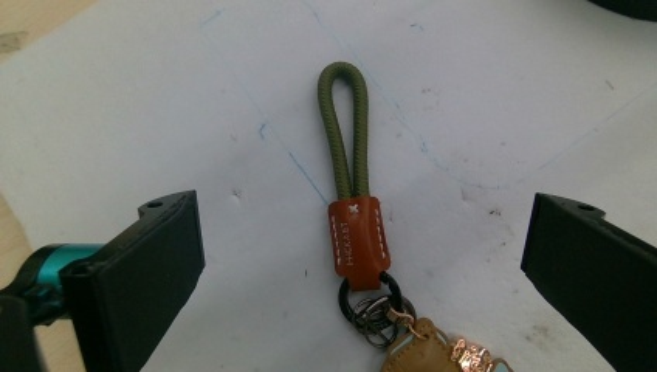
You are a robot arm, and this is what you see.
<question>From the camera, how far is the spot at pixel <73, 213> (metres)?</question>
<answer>~0.166 m.</answer>
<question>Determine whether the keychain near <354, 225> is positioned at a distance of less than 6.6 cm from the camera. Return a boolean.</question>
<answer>False</answer>
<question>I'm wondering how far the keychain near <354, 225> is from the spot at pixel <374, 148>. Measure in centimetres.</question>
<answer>~4.1 cm.</answer>
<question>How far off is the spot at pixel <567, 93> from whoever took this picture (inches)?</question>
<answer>~6.3 in.</answer>
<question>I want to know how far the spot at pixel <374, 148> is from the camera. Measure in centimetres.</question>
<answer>~16.2 cm.</answer>
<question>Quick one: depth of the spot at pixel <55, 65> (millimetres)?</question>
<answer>~179 mm.</answer>
